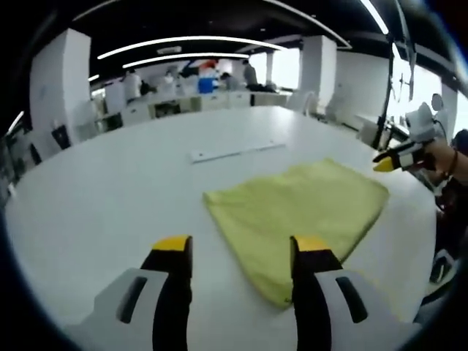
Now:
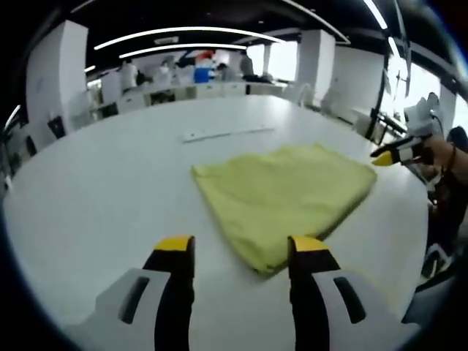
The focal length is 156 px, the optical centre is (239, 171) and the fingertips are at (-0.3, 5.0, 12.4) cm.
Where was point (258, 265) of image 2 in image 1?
[275, 298]
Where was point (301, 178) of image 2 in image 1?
[316, 200]
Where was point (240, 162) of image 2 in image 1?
[254, 186]
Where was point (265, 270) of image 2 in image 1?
[282, 303]
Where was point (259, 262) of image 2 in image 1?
[276, 296]
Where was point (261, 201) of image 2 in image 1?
[277, 230]
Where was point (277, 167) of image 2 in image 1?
[292, 190]
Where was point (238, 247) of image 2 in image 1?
[257, 281]
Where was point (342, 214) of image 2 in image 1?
[358, 237]
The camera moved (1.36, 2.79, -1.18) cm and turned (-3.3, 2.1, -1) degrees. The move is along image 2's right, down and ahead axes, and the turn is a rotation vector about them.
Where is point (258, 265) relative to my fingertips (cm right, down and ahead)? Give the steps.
Same point in image 1: (275, 298)
Lens distortion: too large to triangulate
Depth ≈ 13.5 cm
Right of the camera ≈ 1.9 cm
Down from the camera ≈ 9.5 cm
Offset = (right, down, depth) − fingertips = (1.9, 9.5, 13.5) − (-0.3, 5.0, 12.4) = (2.2, 4.5, 1.1) cm
Between the fingers? no
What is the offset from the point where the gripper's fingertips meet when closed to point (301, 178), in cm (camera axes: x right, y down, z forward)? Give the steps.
Same point in image 1: (316, 200)
Lens distortion: too large to triangulate
Depth ≈ 26.7 cm
Right of the camera ≈ 11.2 cm
Down from the camera ≈ 1.1 cm
Offset = (right, down, depth) − fingertips = (11.2, 1.1, 26.7) − (-0.3, 5.0, 12.4) = (11.5, -3.9, 14.3) cm
Between the fingers? no
